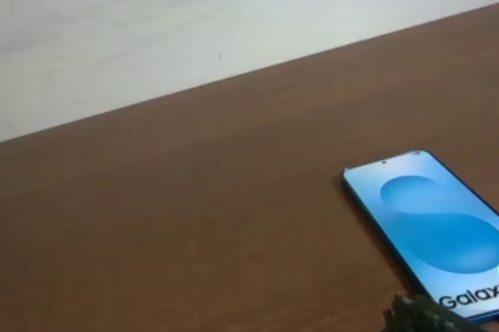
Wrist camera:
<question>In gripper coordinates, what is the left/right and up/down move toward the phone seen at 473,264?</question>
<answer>Right by 0.178 meters / down by 0.114 meters.</answer>
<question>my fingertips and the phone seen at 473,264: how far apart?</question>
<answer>0.261 meters.</answer>
